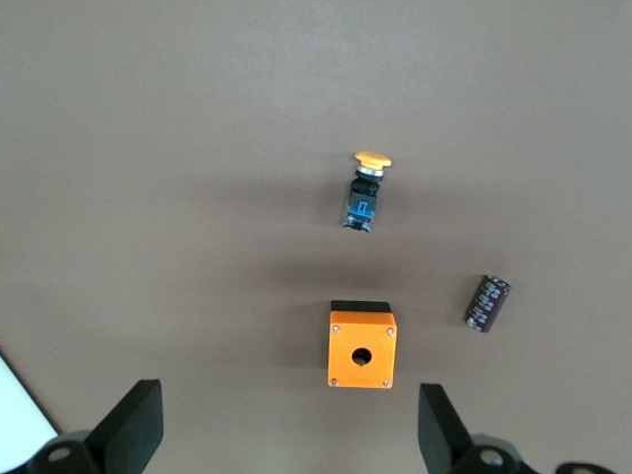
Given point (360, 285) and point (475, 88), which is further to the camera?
point (360, 285)

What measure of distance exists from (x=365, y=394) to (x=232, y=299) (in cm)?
21.0

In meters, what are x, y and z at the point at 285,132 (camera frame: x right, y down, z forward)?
(-0.033, -0.114, 0.479)

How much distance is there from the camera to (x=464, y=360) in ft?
1.791

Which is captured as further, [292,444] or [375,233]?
[292,444]

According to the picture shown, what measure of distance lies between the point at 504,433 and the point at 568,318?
17.8 centimetres

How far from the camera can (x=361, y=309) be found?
0.512 metres

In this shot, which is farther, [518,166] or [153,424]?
[518,166]

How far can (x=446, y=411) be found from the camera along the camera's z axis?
12.5cm

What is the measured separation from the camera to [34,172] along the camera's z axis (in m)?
0.502

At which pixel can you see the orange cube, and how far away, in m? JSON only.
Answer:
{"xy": [361, 346], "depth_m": 0.478}

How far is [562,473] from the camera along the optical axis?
0.097m

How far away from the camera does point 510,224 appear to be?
1.629ft

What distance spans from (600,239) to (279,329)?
1.292 feet

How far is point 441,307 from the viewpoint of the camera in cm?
52.8

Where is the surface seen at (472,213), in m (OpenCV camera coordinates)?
(0.178, -0.027, 0.495)

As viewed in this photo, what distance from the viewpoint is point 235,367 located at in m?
0.561

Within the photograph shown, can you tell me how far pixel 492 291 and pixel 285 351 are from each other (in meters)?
0.259
